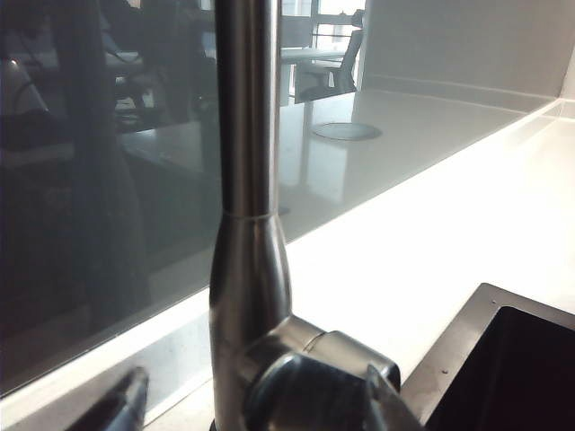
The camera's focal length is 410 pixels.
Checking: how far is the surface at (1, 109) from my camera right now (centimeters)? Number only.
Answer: 17
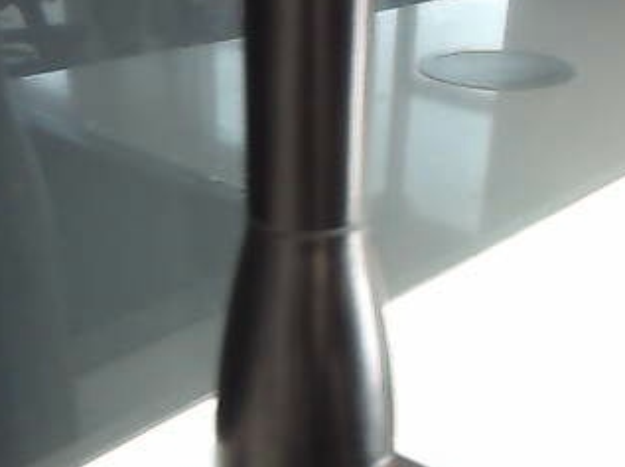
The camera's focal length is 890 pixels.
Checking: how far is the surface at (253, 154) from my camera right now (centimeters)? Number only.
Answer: 17
